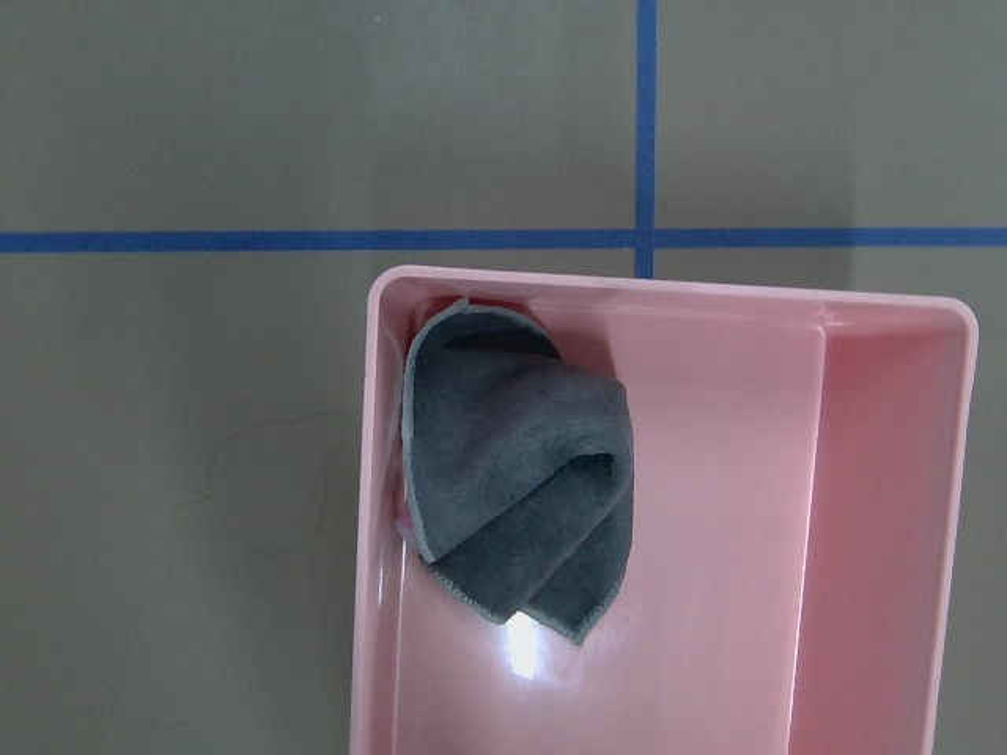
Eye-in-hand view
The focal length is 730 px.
The width across the dark grey cloth works out to eleven centimetres.
At full length, the dark grey cloth measures close to fifteen centimetres.
